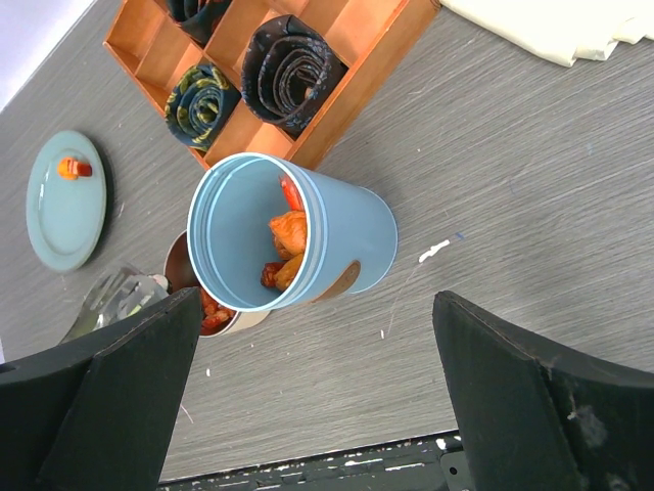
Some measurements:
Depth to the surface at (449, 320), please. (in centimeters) Roughly 13.0 centimeters from the viewpoint.
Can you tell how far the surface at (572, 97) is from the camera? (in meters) Roughly 0.305 meters.
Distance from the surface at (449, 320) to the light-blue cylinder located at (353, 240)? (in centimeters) approx 16.2 centimeters
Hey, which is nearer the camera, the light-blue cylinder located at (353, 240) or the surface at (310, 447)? The light-blue cylinder located at (353, 240), I think.
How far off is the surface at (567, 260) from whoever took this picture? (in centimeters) I'd say 30.5 centimeters.
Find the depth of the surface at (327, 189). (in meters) It's roughly 0.271 meters from the lens.
